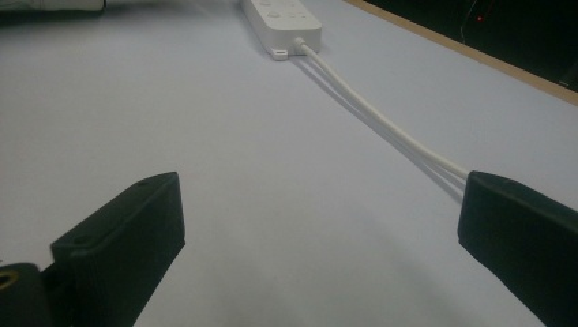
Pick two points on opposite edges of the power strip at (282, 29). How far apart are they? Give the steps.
True size ~ 8.0 cm
Edges: (255, 29), (321, 29)
Size in pixels = 321 - 255 = 66 px
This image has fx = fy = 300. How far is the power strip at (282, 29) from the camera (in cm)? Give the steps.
Distance from the camera = focal length * true size / size in pixels = 300 * 8.0 / 66 = 36.4 cm
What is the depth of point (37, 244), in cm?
15.6
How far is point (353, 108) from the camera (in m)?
0.280
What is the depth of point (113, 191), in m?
0.185
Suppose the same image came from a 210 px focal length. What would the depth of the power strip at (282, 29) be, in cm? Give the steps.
Distance from the camera = focal length * true size / size in pixels = 210 * 8.0 / 66 = 25.5 cm
